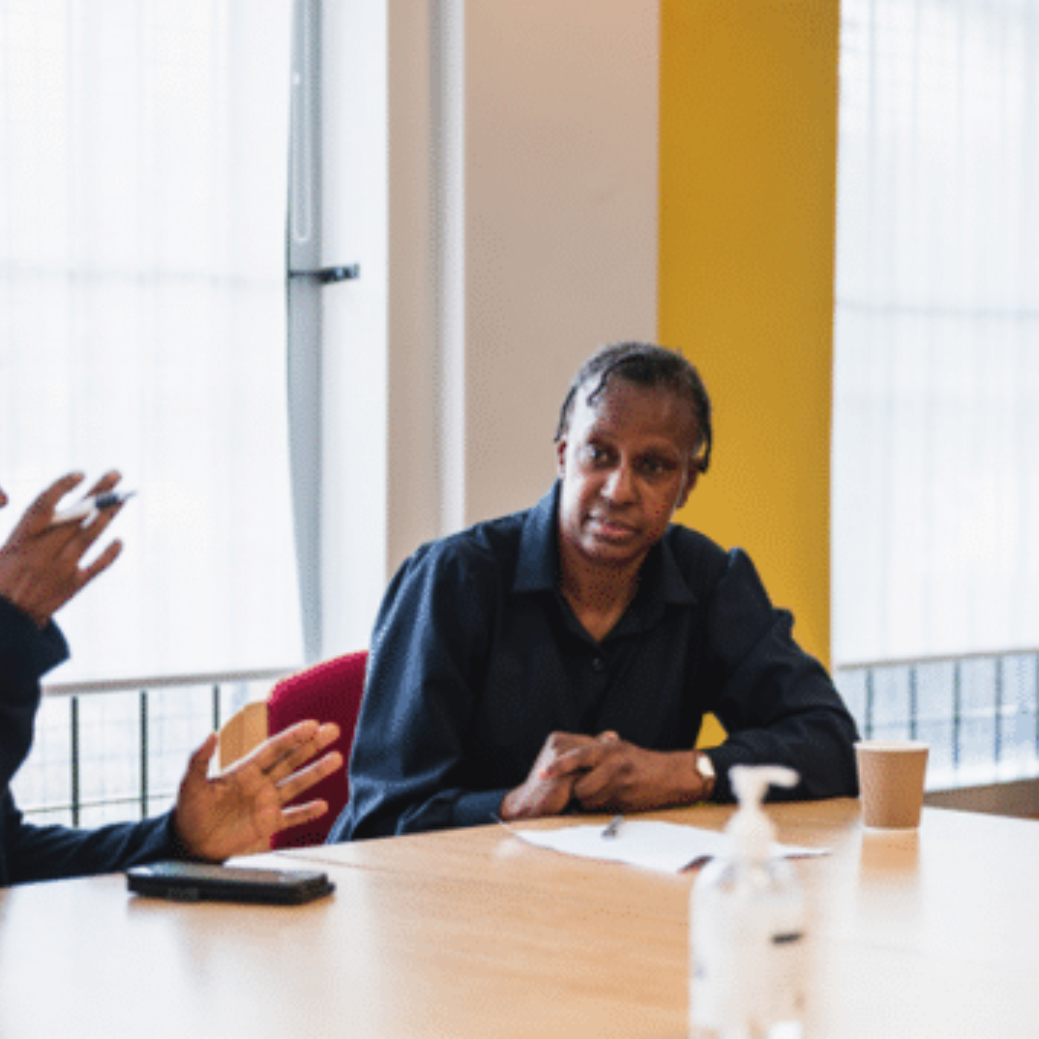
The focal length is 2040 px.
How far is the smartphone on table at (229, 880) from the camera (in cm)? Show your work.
Edges: (124, 879), (333, 890)
True size ~ 18.6 cm
Size in pixels = sqrt((333 - 124)**2 + (890 - 879)**2) = 209 px
Distance = focal length * true size / size in pixels = 2040 * 18.6 / 209 = 181.6 cm
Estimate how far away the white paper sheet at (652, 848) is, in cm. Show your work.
Edges: (514, 830), (828, 853)
True size ~ 32.7 cm
Size in pixels = sqrt((828 - 514)**2 + (853 - 830)**2) = 315 px
Distance = focal length * true size / size in pixels = 2040 * 32.7 / 315 = 211.8 cm
